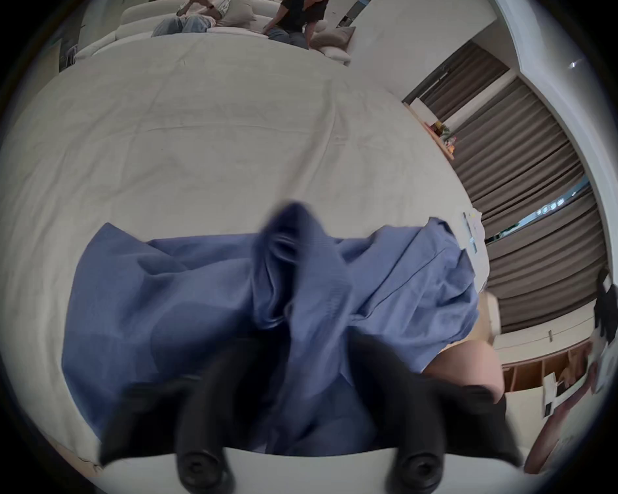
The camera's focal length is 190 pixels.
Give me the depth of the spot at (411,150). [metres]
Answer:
0.397
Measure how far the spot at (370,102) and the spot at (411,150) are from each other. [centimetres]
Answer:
18.6
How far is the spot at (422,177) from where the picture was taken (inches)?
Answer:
14.0
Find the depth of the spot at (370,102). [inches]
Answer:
16.1
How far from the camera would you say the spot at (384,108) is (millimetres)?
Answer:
458
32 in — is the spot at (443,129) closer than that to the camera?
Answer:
no
